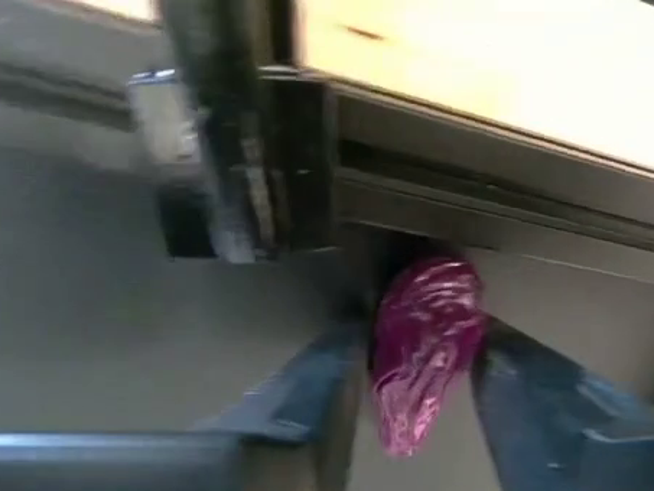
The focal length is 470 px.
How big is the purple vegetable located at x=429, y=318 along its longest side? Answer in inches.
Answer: I'd put the purple vegetable located at x=429, y=318 at 1.7 inches.
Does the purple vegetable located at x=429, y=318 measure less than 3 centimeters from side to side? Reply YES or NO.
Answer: YES.
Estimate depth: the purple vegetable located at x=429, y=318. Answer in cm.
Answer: Its depth is about 8.9 centimeters.
